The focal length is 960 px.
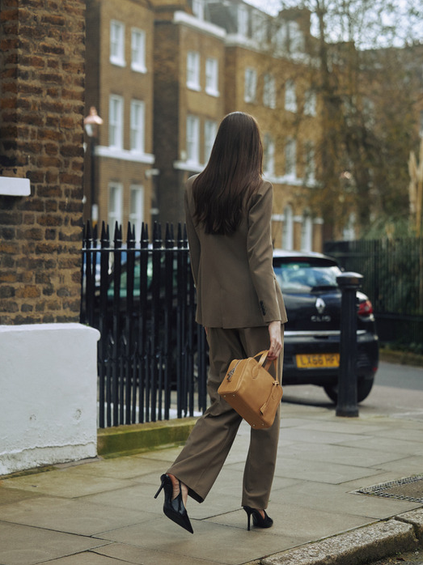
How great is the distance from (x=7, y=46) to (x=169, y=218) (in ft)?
125

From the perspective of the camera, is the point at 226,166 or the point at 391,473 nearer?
the point at 226,166

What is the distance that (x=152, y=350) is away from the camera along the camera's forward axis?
698 cm

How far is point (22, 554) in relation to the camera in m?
4.15

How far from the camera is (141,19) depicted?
42.4 m

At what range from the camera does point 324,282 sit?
401 inches

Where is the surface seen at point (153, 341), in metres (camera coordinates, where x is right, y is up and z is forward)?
(-0.42, -0.43, 6.97)

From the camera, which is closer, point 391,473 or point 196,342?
point 391,473

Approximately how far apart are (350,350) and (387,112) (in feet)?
54.9

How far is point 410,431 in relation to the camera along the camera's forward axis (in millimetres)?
7945

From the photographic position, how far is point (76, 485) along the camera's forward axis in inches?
220

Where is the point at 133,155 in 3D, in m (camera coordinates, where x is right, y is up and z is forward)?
(-3.37, 5.50, 41.62)

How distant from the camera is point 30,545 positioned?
4277 millimetres

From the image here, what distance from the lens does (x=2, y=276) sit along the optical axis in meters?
5.89

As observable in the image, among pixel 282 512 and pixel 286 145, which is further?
pixel 286 145

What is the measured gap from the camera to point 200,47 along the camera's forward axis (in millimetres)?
46094

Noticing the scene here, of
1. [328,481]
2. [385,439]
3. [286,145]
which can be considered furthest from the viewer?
[286,145]

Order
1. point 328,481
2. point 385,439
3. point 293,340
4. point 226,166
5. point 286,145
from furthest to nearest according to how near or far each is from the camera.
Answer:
point 286,145 → point 293,340 → point 385,439 → point 328,481 → point 226,166

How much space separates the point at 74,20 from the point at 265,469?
334 cm

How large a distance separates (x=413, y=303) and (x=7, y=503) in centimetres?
1292

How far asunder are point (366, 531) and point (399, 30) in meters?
19.4

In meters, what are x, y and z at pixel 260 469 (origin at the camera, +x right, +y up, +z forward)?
(0.24, -0.90, 4.61)

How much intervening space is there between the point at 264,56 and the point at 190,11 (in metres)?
22.7
